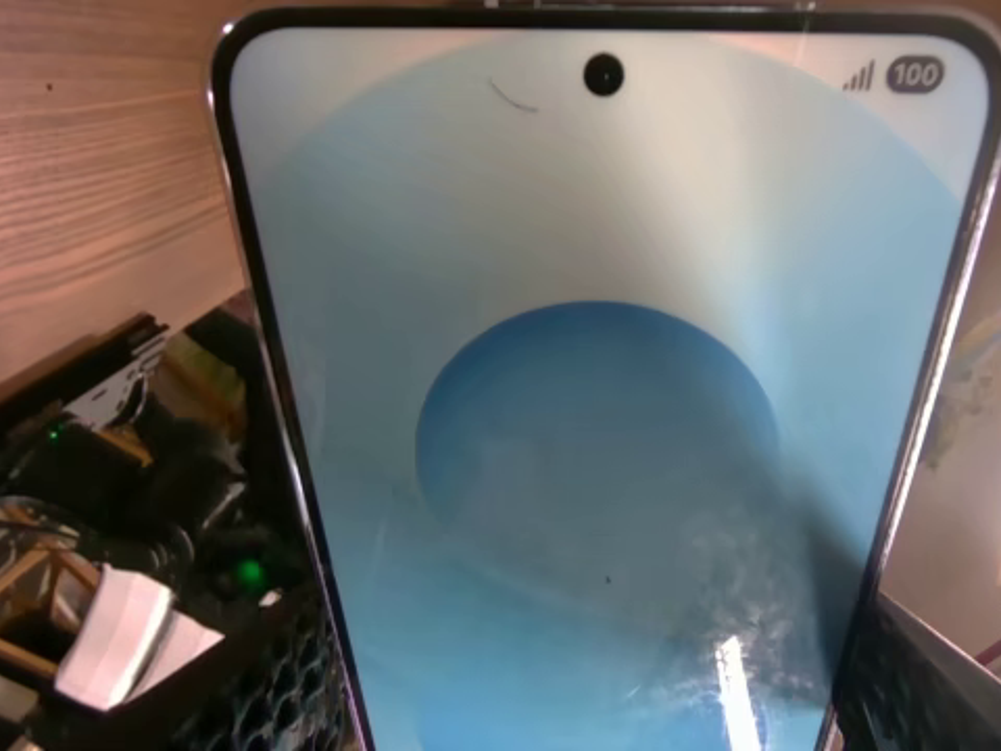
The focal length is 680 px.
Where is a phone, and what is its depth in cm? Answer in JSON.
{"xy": [607, 220], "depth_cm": 6.4}
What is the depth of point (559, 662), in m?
0.091
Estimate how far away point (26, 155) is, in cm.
33.0
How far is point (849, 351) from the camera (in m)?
0.068
